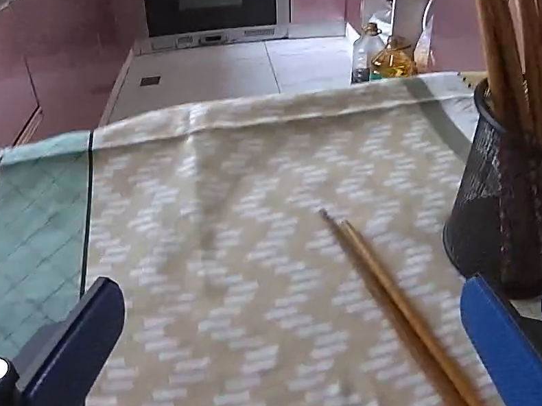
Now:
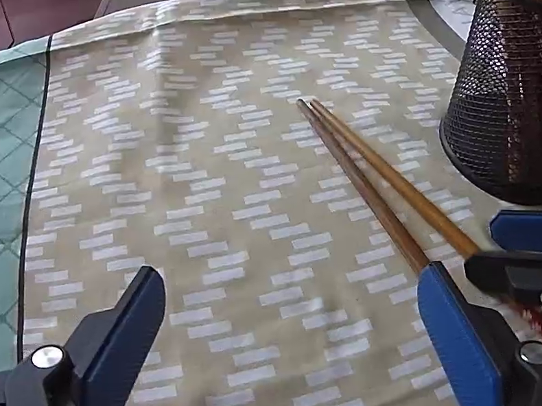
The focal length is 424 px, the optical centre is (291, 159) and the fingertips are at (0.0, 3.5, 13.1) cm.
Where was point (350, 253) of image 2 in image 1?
[363, 347]
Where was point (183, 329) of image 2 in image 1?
out of view
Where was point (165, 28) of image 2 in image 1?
[198, 134]
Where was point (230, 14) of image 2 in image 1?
[257, 121]
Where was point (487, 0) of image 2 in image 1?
[485, 132]
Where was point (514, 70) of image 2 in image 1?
[507, 187]
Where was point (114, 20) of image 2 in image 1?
[150, 122]
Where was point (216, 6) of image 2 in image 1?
[243, 113]
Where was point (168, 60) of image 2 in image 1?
[203, 166]
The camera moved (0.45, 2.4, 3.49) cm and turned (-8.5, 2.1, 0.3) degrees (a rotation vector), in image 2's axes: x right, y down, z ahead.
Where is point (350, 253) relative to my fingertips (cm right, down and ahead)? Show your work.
Match in image 1: (363, 347)
Lens distortion: too large to triangulate
Depth by eye ≈ 16.5 cm
Right of the camera = (x - centre x) × depth / focal length = (350 - 291) × 16.5 / 424 = 2.3 cm
Down from the camera = (y - centre y) × depth / focal length = (253 - 159) × 16.5 / 424 = 3.7 cm
Offset = (right, down, depth) - fingertips = (2.3, 3.7, 16.5) - (0.0, 3.5, 13.1) = (2.3, 0.2, 3.4) cm
If I closed now, would that point be between the fingertips? no
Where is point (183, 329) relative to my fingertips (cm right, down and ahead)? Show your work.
Match in image 1: out of view, so can't triangulate
Depth by eye ≈ 14.0 cm
Right of the camera ≈ -3.9 cm
Down from the camera ≈ 6.1 cm
Offset = (right, down, depth) - fingertips = (-3.9, 6.1, 14.0) - (0.0, 3.5, 13.1) = (-3.9, 2.6, 0.9) cm
If I closed now, would that point be between the fingertips? no
